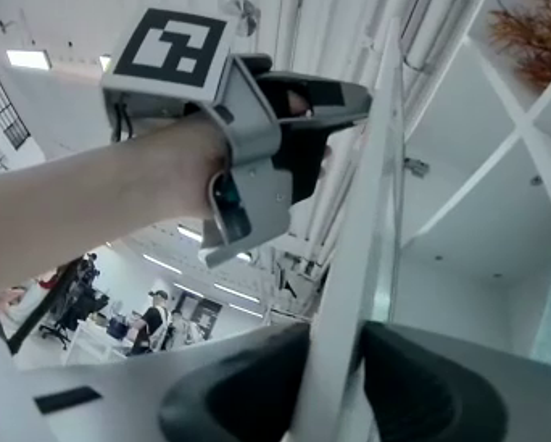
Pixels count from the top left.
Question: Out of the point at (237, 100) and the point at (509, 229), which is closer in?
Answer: the point at (237, 100)

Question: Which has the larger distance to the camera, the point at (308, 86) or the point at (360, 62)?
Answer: the point at (360, 62)

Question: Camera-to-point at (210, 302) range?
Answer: 614.2 cm

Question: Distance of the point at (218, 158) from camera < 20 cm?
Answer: yes

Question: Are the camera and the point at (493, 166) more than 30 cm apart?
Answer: no

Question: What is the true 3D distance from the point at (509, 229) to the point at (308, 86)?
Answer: 30.6 cm

